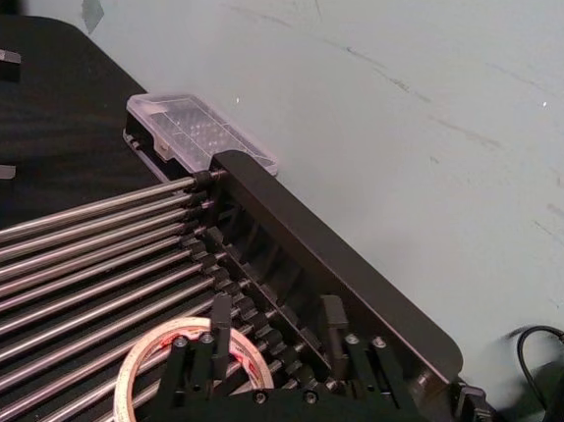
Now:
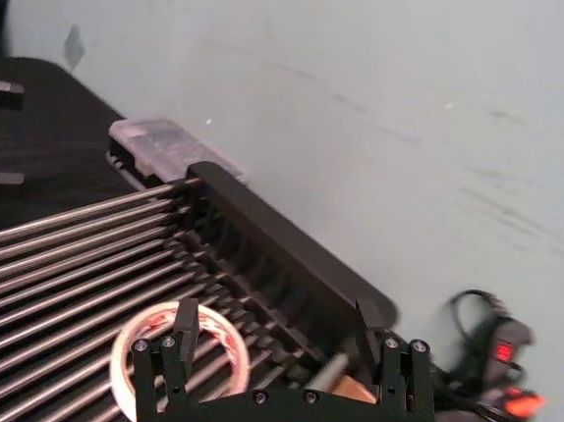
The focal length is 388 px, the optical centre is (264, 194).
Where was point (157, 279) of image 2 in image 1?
[173, 284]
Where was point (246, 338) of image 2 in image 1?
[270, 363]
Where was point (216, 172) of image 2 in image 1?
[244, 163]
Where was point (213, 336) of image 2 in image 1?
[235, 359]
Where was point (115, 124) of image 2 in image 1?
[133, 98]
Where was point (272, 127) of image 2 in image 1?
[310, 112]
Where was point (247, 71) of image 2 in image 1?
[285, 45]
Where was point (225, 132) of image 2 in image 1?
[255, 114]
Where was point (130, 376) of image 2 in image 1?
[135, 408]
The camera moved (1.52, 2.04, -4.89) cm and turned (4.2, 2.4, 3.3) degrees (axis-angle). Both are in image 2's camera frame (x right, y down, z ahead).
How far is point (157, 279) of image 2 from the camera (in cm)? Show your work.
Same point in image 1: (173, 284)
Lens distortion: small
Without the rotation = (173, 284) rotated by (-4.2, -2.4, -3.3) degrees = (160, 321)
Shift in y = 321 - 279 = 42 px
Pixels from centre = 321 - 194 = 127 px
Depth = (focal length * move down - pixels from centre * move ahead) / shift = (388 * 2.04 - 127 * (-4.89)) / 42 = (791.52 - (-621.03)) / 42 = 1412.55 / 42 = 33.6 cm
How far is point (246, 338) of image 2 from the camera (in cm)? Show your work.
Same point in image 1: (270, 363)
Lens distortion: small
Without the rotation = (270, 363) rotated by (-4.2, -2.4, -3.3) degrees = (265, 398)
Shift in y = 398 - 338 = 60 px
Pixels from centre = 398 - 194 = 204 px
Depth = (focal length * move down - pixels from centre * move ahead) / shift = (388 * 2.04 - 204 * (-4.89)) / 60 = (791.52 - (-997.56)) / 60 = 1789.08 / 60 = 29.8 cm
